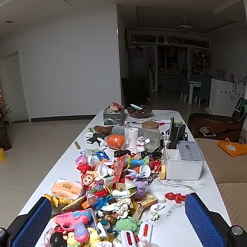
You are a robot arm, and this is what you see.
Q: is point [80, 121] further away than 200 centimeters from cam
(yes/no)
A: yes
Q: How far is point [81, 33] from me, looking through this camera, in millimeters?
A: 3103 millimeters
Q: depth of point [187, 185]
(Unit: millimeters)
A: 633 millimeters
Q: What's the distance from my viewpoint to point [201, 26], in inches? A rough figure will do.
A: 181 inches
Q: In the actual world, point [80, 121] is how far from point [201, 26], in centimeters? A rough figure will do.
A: 506 centimeters
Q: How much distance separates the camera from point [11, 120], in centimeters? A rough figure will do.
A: 401 centimeters
